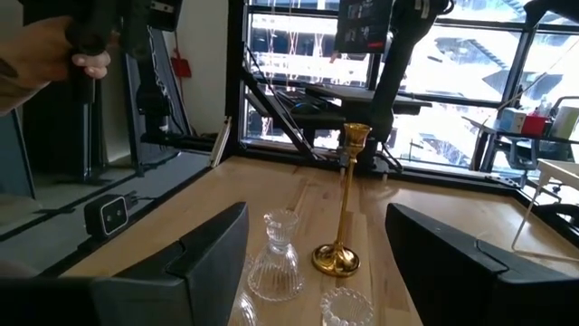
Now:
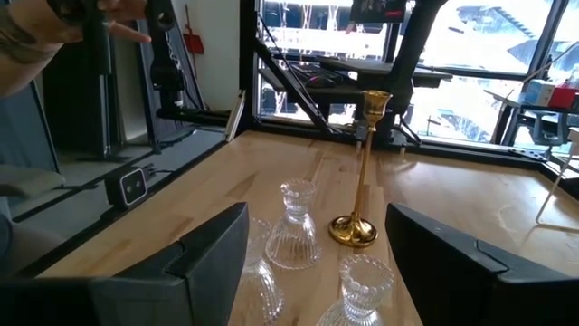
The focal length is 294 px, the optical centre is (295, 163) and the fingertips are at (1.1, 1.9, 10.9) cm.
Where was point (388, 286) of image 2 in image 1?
[368, 321]
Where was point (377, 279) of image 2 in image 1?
[357, 313]
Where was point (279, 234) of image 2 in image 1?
[261, 265]
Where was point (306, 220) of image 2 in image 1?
[288, 250]
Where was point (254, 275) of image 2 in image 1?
[235, 309]
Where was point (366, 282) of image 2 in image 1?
[346, 317]
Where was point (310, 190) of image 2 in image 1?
[293, 221]
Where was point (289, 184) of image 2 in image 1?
[272, 214]
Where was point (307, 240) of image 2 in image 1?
[289, 270]
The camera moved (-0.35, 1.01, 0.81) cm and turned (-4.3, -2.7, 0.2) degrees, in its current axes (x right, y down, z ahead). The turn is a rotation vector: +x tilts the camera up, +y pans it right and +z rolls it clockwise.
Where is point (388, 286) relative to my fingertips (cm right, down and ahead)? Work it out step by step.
Match in image 1: (368, 321)
Lens distortion: small
Without the rotation = (368, 321) rotated by (4.3, 2.7, -0.2) degrees = (380, 295)
Shift in y = 295 - 286 = 9 px, too small to triangulate
Depth by eye ≈ 20.1 cm
Right of the camera = (x - centre x) · depth / focal length = (388 - 295) · 20.1 / 294 = 6.4 cm
Down from the camera = (y - centre y) · depth / focal length = (286 - 163) · 20.1 / 294 = 8.4 cm
Offset = (right, down, depth) - fingertips = (6.4, 8.4, 20.1) - (1.1, 1.9, 10.9) = (5.3, 6.5, 9.2) cm
If I closed now, would that point be between the fingertips? no
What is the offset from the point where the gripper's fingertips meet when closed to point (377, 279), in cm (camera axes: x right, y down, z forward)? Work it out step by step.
Match in image 1: (357, 313)
Lens distortion: small
Without the rotation = (357, 313) rotated by (4.3, 2.7, -0.2) degrees = (370, 287)
Shift in y = 287 - 279 = 8 px, too small to triangulate
Depth by eye ≈ 20.8 cm
Right of the camera = (x - centre x) · depth / focal length = (377 - 295) · 20.8 / 294 = 5.8 cm
Down from the camera = (y - centre y) · depth / focal length = (279 - 163) · 20.8 / 294 = 8.2 cm
Offset = (right, down, depth) - fingertips = (5.8, 8.2, 20.8) - (1.1, 1.9, 10.9) = (4.7, 6.3, 9.9) cm
If I closed now, would that point be between the fingertips? no
